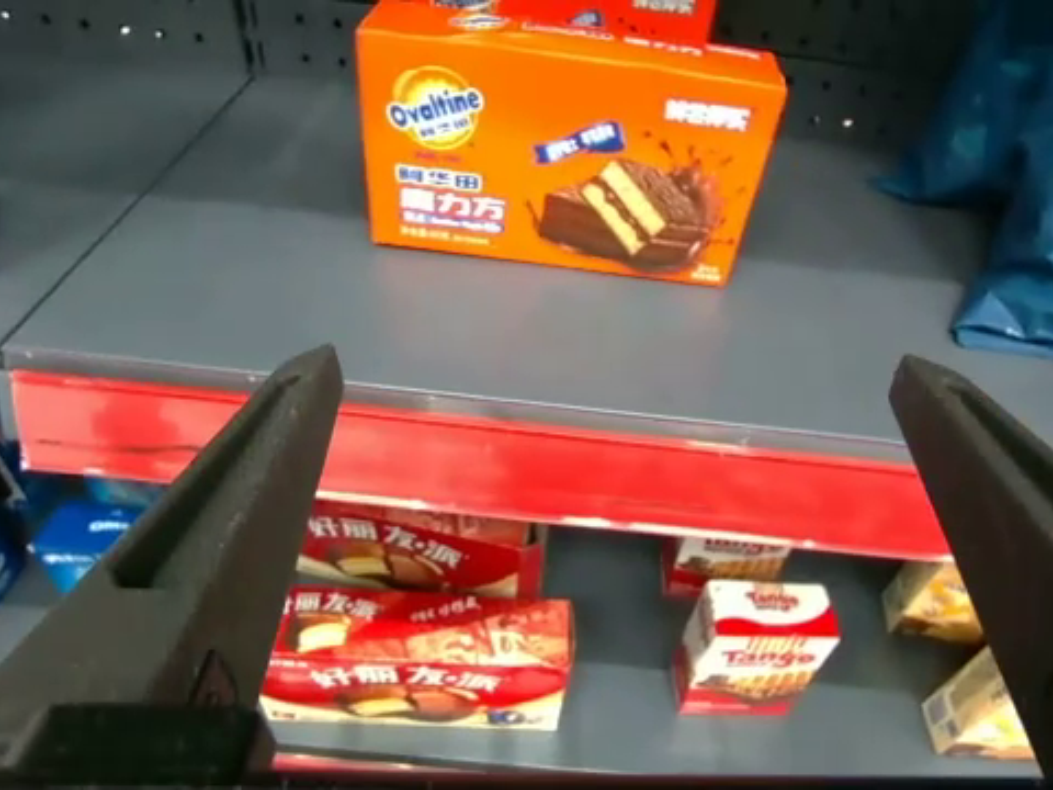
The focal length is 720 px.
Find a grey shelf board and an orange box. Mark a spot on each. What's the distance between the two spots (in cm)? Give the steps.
Grey shelf board: pixel (753, 363), depth ≈ 33.9 cm
Orange box: pixel (567, 141), depth ≈ 33.8 cm
Gap in the image plane ≈ 13.7 cm
Depth gap = 33.9 - 33.8 = 0.1 cm
Distance = sqrt(gap in the image plane^2 + depth gap^2) = sqrt(13.7^2 + 0.1^2) = 13.7 cm
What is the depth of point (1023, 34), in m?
0.389
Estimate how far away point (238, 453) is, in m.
0.094
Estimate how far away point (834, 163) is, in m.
0.509
